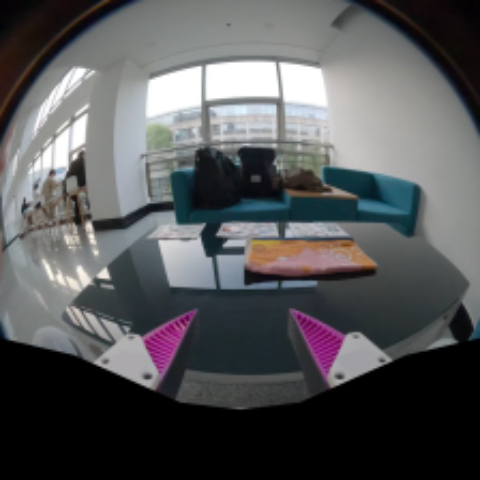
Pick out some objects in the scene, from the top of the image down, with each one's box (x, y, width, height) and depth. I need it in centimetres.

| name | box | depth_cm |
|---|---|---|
| black backpack | [238, 146, 43, 51] | 140.8 |
| black backpack | [193, 148, 49, 62] | 106.4 |
| teal sofa | [321, 167, 99, 69] | 124.2 |
| brown bag | [283, 167, 49, 26] | 109.4 |
| teal sofa | [171, 167, 118, 58] | 103.4 |
| wooden side table | [285, 186, 73, 35] | 101.6 |

